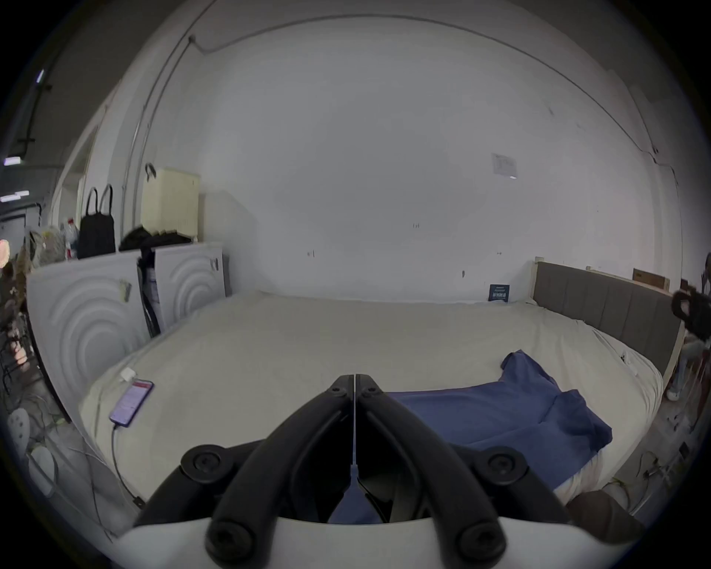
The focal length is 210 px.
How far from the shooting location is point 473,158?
1095mm

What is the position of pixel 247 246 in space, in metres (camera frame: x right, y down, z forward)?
(-0.749, -0.266, 1.315)

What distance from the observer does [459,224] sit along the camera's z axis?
1.20 meters

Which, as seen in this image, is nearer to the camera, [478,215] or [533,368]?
[533,368]

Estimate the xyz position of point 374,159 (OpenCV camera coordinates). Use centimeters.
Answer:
(11.8, -78.0, 115.2)

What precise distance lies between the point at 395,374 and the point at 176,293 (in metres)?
1.05

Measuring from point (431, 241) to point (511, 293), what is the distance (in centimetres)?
73.8

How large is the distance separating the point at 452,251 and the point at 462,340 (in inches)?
28.05

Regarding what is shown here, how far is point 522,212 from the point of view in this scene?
113.5 centimetres

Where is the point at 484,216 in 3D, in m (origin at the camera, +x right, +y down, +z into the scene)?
(0.848, -0.456, 1.170)

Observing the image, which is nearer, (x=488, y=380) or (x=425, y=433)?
(x=425, y=433)

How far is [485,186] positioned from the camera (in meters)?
1.13

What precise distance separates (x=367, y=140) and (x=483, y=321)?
4.040 ft

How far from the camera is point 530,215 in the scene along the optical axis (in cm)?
113.2

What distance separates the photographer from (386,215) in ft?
4.00

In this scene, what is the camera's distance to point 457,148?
42.95 inches

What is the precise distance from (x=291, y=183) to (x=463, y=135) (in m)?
1.21

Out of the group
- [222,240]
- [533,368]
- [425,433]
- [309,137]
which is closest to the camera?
[425,433]

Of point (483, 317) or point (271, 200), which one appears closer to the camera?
point (483, 317)

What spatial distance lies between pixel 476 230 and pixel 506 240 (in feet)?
0.86

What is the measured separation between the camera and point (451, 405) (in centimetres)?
38.5

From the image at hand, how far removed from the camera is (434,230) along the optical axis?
121.7 centimetres

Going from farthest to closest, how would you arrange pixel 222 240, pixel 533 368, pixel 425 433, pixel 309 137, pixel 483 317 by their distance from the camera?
pixel 222 240 > pixel 309 137 > pixel 483 317 > pixel 533 368 > pixel 425 433
